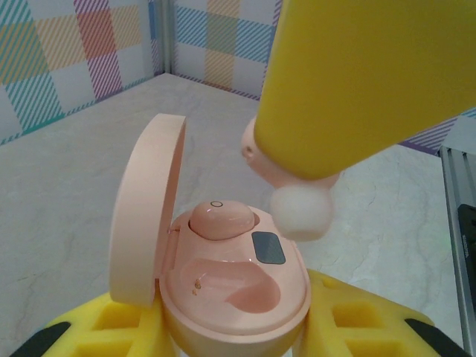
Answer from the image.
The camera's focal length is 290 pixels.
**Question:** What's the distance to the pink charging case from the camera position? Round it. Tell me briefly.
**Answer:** The pink charging case lies at roughly 3 in from the camera.

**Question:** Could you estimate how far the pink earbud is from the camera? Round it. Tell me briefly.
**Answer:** The pink earbud is at a depth of 3 in.

